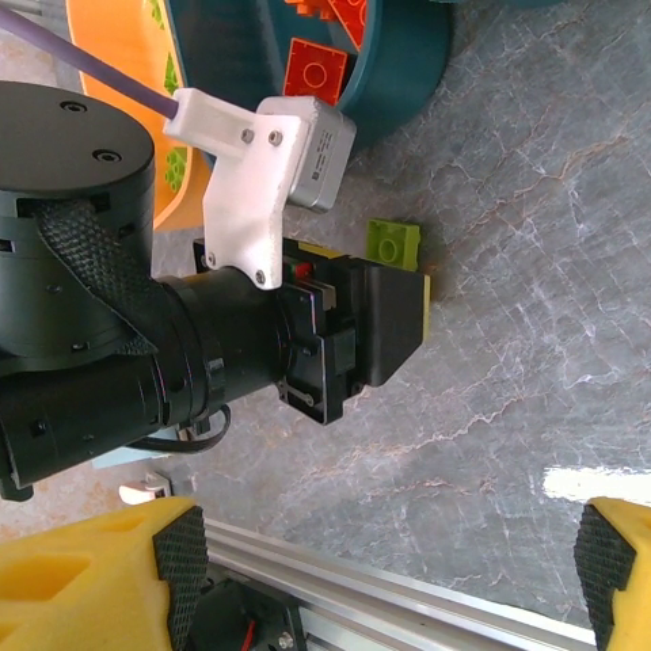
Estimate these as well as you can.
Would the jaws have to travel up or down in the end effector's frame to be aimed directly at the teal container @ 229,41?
The gripper should go up.

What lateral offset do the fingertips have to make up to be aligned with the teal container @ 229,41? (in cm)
That's 10.2 cm to the left.

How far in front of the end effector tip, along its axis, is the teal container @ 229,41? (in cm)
Approx. 31.2 cm.

